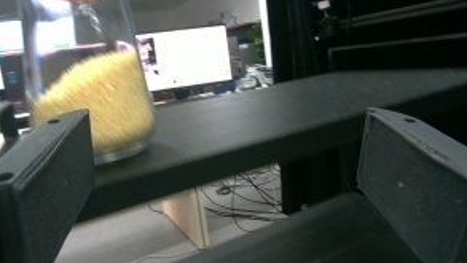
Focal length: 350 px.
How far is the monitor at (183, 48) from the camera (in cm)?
191.0
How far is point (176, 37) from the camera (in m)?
1.855
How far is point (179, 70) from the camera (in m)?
1.834
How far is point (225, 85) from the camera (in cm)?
194.2
